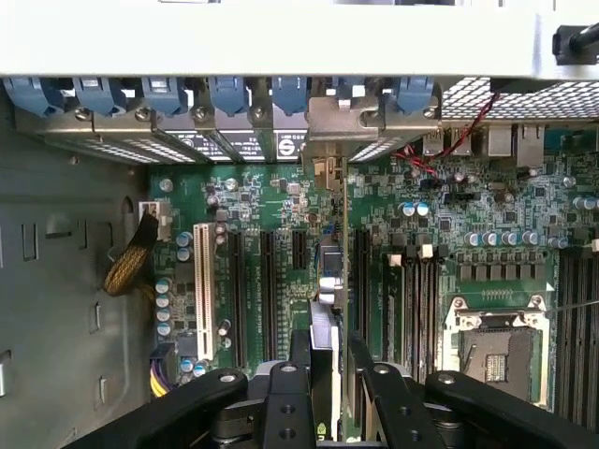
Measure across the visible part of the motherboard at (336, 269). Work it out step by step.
Real size ~ 27.7 cm
Edge pixels: (154, 269), (571, 269)
Size in the image = 571 - 154 = 417 px
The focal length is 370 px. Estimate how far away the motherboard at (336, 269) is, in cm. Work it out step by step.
Distance = focal length * real size / size in the image = 370 * 27.7 / 417 = 24.6 cm
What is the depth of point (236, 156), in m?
0.212
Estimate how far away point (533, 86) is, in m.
0.107
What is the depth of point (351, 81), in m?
0.123
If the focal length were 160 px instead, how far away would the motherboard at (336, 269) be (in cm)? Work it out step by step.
Distance = focal length * real size / size in the image = 160 * 27.7 / 417 = 10.6 cm
